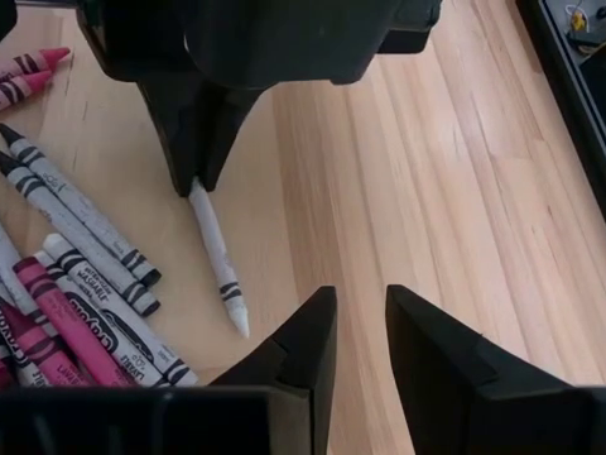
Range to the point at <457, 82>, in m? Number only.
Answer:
0.313
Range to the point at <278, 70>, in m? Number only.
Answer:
0.090
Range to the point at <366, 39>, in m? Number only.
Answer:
0.092
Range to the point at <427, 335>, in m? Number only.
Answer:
0.075
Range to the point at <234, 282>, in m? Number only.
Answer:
0.187
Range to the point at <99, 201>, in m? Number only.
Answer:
0.184
